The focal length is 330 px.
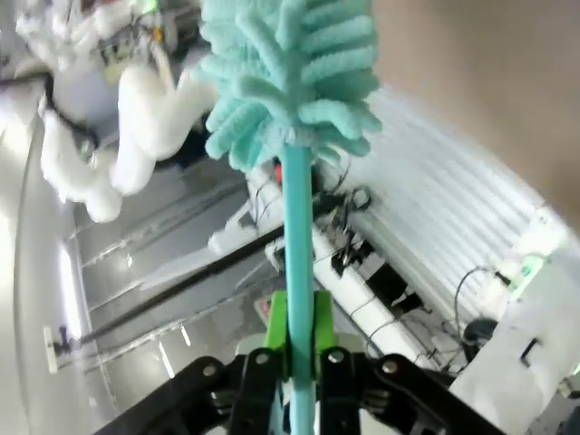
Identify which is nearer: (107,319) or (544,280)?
(544,280)

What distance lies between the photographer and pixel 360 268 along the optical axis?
77.9 centimetres

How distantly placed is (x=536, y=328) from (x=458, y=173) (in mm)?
263

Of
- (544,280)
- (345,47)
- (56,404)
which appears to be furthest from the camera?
(56,404)

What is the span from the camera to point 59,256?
305.6 centimetres

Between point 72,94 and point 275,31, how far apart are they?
654.0cm

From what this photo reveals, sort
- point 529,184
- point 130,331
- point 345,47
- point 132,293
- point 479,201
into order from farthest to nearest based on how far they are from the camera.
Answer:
1. point 132,293
2. point 130,331
3. point 479,201
4. point 529,184
5. point 345,47

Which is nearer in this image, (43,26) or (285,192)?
(285,192)

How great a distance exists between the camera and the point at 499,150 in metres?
0.23

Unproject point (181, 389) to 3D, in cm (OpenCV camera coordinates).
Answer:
(-3.3, 5.0, 8.6)

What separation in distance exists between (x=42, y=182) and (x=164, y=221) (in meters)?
1.78

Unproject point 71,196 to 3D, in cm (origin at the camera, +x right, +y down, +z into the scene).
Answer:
(-62.0, -7.7, 78.2)

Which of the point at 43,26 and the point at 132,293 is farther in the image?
the point at 132,293

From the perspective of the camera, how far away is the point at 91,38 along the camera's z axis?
154.8 centimetres

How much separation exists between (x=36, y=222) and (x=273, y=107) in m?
3.90

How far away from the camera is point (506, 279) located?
1.268 feet

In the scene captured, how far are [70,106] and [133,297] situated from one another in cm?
424.9

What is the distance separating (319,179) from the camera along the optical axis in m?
0.88

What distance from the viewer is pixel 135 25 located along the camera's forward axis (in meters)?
1.72

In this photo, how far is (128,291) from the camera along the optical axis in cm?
314.2

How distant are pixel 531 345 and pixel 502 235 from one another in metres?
0.21

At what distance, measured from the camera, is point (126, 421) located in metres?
0.07

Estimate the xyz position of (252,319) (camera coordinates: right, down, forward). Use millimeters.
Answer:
(-378, 973, 3207)
